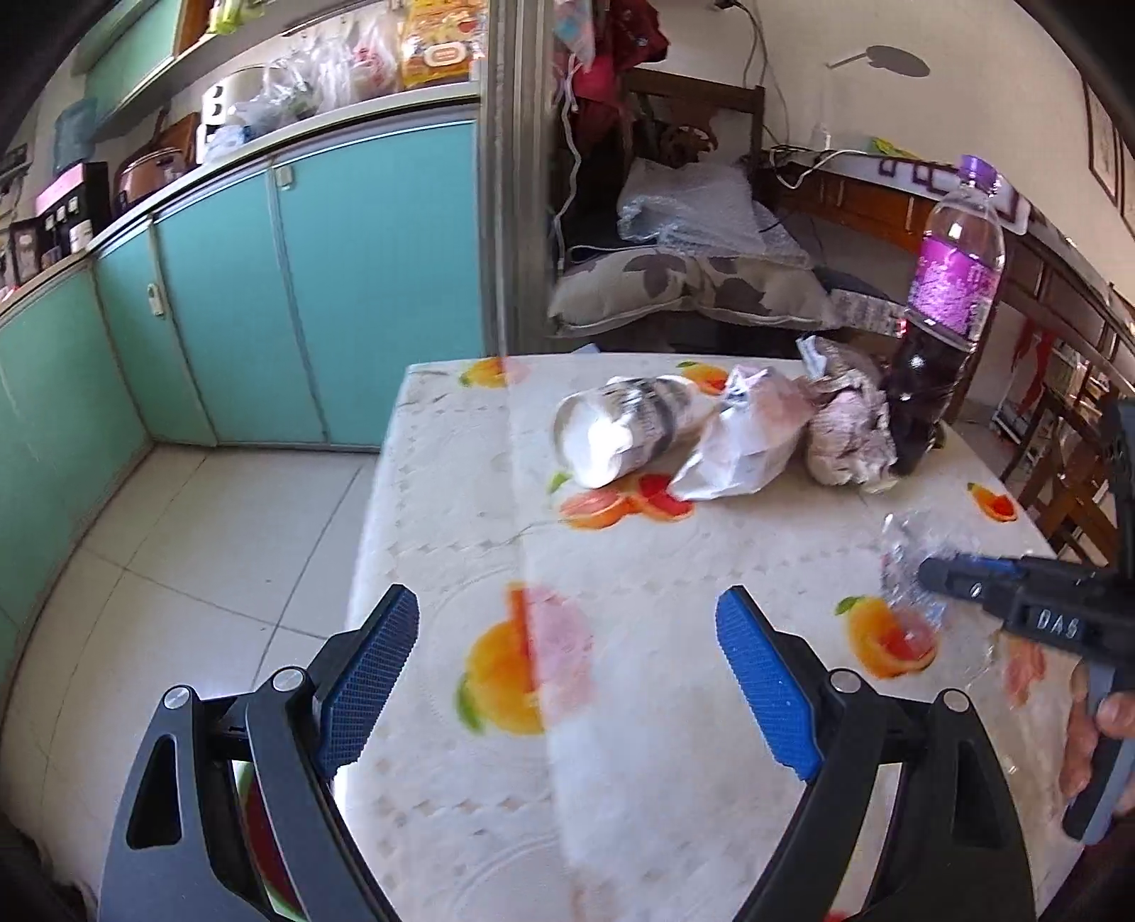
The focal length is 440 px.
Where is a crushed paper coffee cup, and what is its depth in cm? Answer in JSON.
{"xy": [608, 430], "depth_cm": 22.6}
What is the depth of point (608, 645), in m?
0.172
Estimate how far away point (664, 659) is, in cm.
16.7
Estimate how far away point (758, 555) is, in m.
0.210
